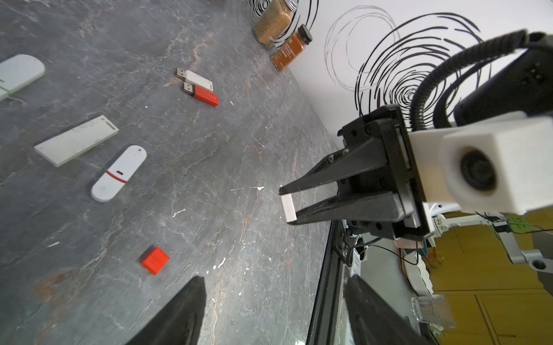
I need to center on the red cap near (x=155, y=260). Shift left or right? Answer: left
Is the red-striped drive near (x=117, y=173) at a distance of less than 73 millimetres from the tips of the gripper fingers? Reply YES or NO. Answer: NO
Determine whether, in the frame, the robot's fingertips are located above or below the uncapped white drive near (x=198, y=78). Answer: below
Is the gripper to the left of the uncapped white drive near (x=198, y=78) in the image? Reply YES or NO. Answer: NO
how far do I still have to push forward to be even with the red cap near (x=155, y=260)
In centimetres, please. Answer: 6.2 centimetres
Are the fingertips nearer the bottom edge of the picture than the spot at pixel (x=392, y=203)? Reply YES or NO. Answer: YES
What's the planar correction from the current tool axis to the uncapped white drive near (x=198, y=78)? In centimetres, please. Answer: left 11.6 centimetres, then up 7.7 centimetres
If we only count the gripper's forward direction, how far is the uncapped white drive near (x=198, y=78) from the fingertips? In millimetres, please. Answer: 262 millimetres
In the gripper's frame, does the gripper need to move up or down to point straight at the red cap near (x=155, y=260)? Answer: down
